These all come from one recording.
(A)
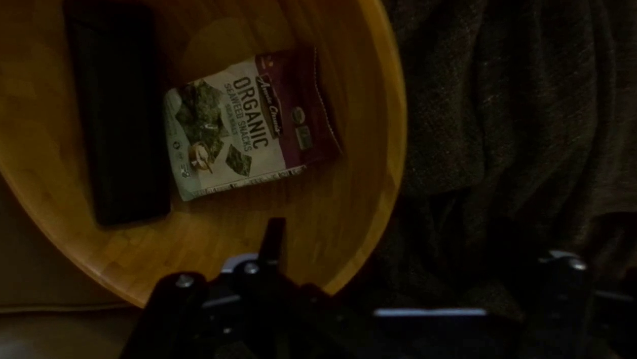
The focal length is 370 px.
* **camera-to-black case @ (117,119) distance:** 10in.
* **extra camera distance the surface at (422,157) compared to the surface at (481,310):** 9in.
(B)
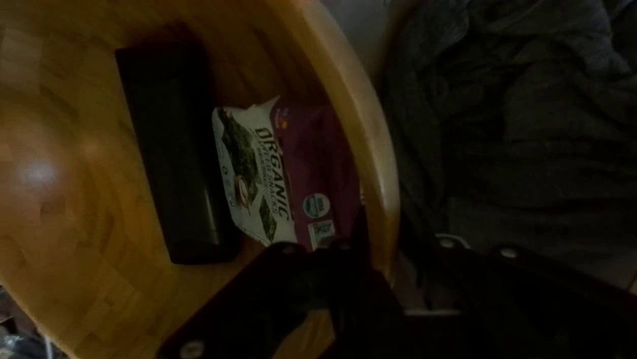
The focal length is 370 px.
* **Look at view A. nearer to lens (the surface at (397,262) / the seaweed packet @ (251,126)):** The seaweed packet @ (251,126).
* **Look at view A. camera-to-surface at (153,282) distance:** 11in.
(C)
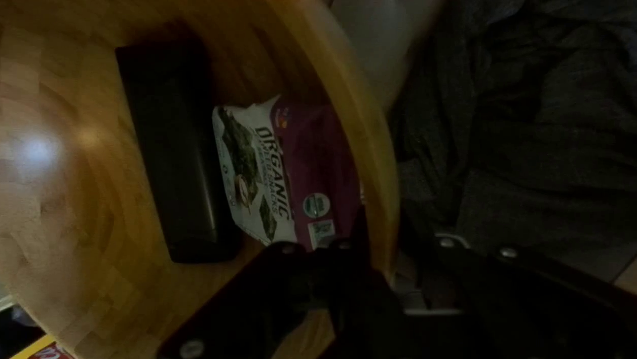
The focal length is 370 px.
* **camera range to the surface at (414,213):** 6in.
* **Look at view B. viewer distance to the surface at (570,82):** 25in.
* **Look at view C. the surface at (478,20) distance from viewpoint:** 28in.
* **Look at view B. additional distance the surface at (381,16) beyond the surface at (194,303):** 18in.
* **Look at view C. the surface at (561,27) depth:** 27in.
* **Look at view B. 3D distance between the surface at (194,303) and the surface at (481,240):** 28in.
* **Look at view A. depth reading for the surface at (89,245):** 10in.
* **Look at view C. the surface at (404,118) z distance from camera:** 31in.
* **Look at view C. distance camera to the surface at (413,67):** 30in.
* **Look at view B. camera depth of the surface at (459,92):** 28in.
